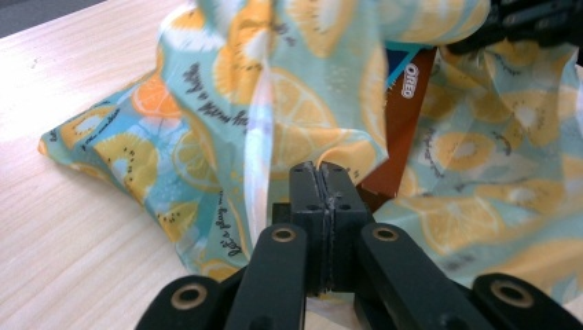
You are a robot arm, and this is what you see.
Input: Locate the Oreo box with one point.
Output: (406,116)
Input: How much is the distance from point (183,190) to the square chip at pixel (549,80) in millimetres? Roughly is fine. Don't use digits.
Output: No square chip visible.
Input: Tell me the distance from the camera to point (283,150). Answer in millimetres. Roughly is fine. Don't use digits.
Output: One hundred twenty-two millimetres.
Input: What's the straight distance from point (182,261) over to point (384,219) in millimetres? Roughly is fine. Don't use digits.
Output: One hundred twenty-nine millimetres.
